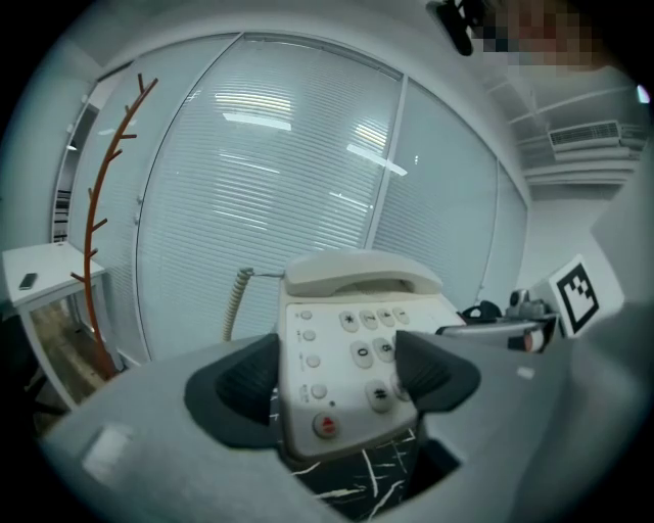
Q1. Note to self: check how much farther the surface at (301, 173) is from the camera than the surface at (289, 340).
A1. 535 mm

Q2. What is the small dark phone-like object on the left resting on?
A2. It is resting on the white table.

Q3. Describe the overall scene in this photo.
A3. This is a fisheye view of an office-like room with glass partitions and closed blinds. A gripper's dark fingertips frame a pale corded desk device with large buttons, and a coat rack and white table stand to the left. A black-and-white square marker is visible on the right.

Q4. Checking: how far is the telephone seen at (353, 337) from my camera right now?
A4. 94 mm

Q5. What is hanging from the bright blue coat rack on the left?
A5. The coat rack is reddish-brown rather than bright blue, and nothing is hanging from it.

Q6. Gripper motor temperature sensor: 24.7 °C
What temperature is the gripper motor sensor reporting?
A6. The gripper motor sensor is reporting 24.7 °C.

